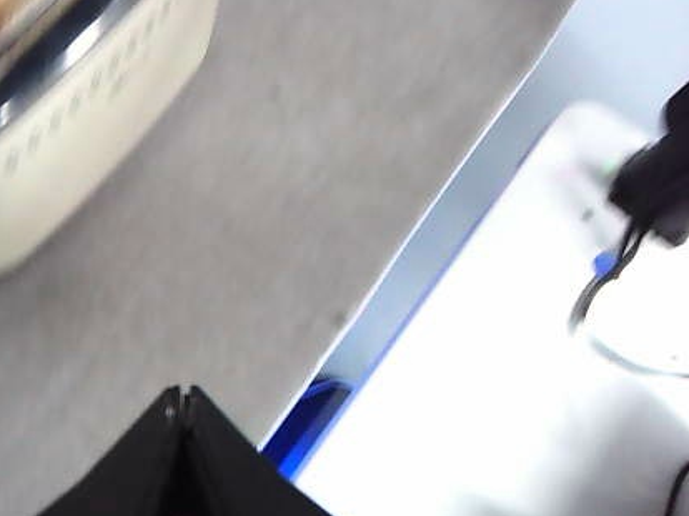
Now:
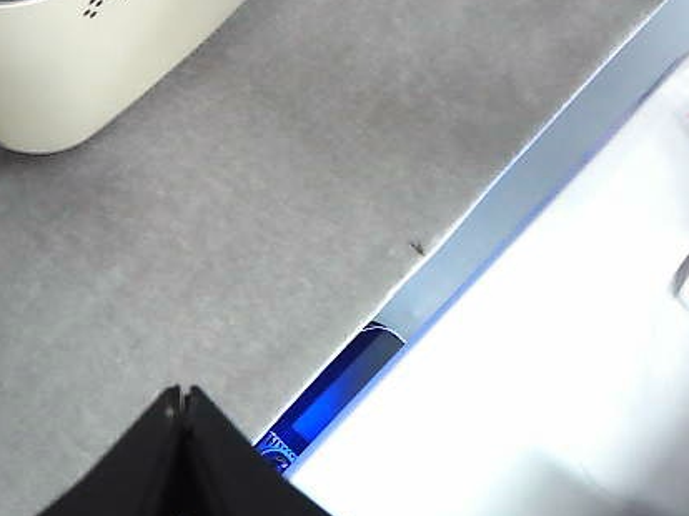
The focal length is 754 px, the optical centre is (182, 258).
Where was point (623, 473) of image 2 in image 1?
[547, 505]
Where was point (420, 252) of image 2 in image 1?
[342, 320]
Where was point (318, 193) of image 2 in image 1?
[241, 282]
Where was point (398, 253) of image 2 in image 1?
[322, 325]
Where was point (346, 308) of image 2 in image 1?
[282, 381]
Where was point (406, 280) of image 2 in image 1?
[329, 351]
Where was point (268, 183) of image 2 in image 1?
[195, 278]
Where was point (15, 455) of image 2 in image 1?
out of view
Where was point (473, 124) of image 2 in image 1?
[370, 204]
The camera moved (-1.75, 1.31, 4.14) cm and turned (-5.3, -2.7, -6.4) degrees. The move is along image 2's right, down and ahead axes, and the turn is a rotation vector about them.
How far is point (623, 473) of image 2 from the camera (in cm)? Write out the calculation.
Match in image 1: (547, 505)
Lens distortion: small
Corrected for the turn = (547, 505) rotated by (5.3, 2.7, 6.4) degrees = (555, 475)
Shift in x = 555 − 623 = -68 px
Pixels from centre = 555 − 182 = 373 px
Depth = (focal length × move right − pixels from centre × move ahead) / shift = (754 × (-1.75) − 373 × 4.14) / (-68) = (-1319.5 − 1544.22) / (-68) = -2863.72 / (-68) = 42.1 cm
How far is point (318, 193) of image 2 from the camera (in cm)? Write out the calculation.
Match in image 1: (241, 282)
Lens distortion: small
Corrected for the turn = (241, 282) rotated by (5.3, 2.7, 6.4) degrees = (278, 221)
Shift in x = 278 − 318 = -40 px
Pixels from centre = 278 − 182 = 96 px
Depth = (focal length × move right − pixels from centre × move ahead) / shift = (754 × (-1.75) − 96 × 4.14) / (-40) = (-1319.5 − 397.44) / (-40) = -1716.94 / (-40) = 42.9 cm
